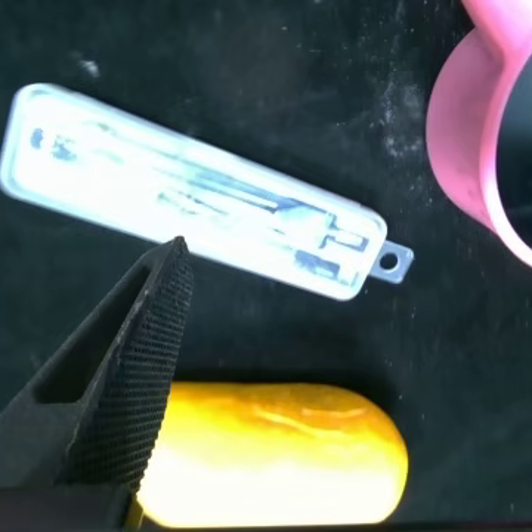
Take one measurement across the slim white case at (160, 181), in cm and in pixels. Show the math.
Physical span: about 12.6 cm
Endpoints: (6, 133), (380, 251)
Span in the image = sqrt((380 - 6)^2 + (251 - 133)^2) = 392 px
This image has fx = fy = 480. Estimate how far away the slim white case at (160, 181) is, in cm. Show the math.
Depth = focal length * physical span / span in the image = 480 * 12.6 / 392 = 15.4 cm
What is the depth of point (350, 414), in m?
0.187
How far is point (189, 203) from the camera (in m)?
0.159
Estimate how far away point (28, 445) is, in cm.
6.6
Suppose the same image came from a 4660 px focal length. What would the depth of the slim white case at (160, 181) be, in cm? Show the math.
Depth = focal length * physical span / span in the image = 4660 * 12.6 / 392 = 149.8 cm
